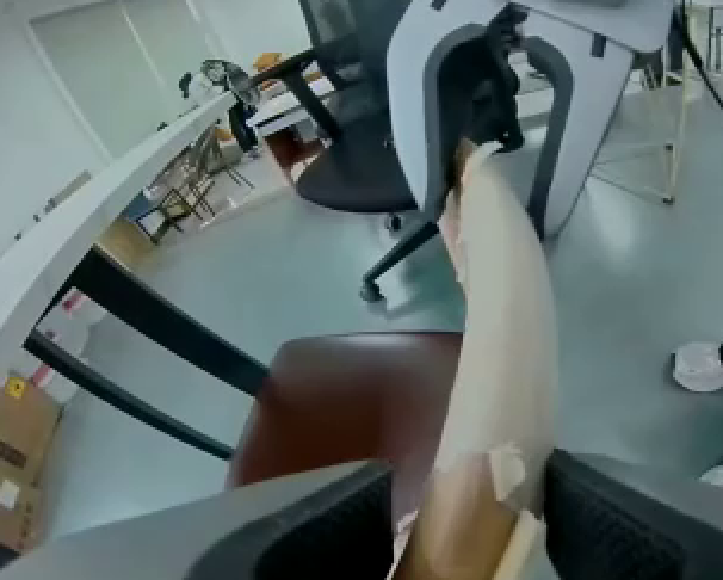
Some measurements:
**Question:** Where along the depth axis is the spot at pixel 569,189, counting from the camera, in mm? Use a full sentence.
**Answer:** The distance from the camera to the spot at pixel 569,189 is 137 mm.

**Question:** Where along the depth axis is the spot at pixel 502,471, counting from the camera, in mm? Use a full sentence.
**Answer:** The distance from the camera to the spot at pixel 502,471 is 76 mm.

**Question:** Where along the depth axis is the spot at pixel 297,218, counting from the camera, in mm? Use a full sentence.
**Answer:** The distance from the camera to the spot at pixel 297,218 is 1952 mm.

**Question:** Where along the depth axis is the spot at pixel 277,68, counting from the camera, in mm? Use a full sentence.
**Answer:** The distance from the camera to the spot at pixel 277,68 is 894 mm.

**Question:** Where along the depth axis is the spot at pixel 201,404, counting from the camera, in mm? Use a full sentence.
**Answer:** The distance from the camera to the spot at pixel 201,404 is 1277 mm.

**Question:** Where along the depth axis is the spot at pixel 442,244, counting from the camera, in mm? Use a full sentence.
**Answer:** The distance from the camera to the spot at pixel 442,244 is 1244 mm.

